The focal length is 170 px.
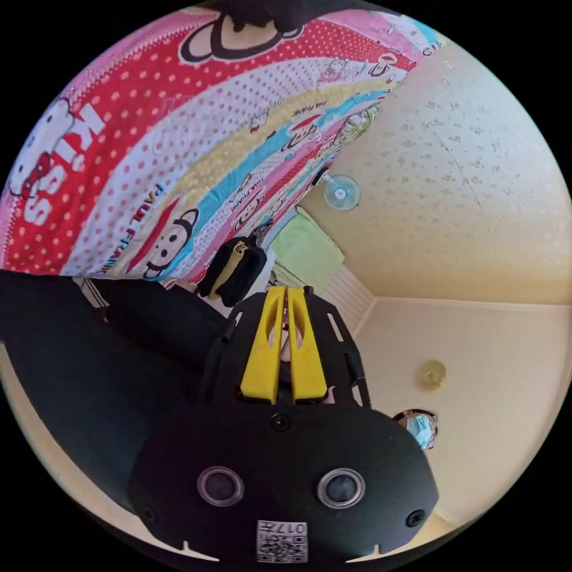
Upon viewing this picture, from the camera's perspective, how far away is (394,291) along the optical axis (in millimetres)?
2928

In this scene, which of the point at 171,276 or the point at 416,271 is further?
the point at 416,271

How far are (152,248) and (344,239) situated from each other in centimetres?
280.6

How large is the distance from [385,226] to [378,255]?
0.654m

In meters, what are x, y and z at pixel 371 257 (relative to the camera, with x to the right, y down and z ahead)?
(1.394, -0.586, 2.584)

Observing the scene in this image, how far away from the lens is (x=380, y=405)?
206.4 centimetres

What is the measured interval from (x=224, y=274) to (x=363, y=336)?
329.3 cm

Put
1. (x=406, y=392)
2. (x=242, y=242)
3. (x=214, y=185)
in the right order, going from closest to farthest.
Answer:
(x=214, y=185) < (x=242, y=242) < (x=406, y=392)

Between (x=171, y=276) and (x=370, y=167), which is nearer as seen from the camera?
(x=171, y=276)

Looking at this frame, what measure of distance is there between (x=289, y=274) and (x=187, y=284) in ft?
6.871

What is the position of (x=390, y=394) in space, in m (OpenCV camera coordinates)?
(1.592, 1.578, 2.052)

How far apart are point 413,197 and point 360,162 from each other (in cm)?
65.4

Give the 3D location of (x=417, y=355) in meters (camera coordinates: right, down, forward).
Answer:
(1.985, 0.963, 2.031)

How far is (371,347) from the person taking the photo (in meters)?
2.934

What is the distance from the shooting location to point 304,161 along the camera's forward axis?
0.782 m

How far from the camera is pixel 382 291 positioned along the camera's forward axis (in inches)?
125.48

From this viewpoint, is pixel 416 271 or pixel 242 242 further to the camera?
pixel 416 271

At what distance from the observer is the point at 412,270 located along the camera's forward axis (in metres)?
2.120

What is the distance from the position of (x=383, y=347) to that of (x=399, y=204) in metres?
2.373

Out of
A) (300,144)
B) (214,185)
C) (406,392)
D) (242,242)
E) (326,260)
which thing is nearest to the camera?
(214,185)

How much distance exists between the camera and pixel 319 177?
147.0cm

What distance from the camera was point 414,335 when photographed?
2.236 meters

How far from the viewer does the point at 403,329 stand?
8.227ft
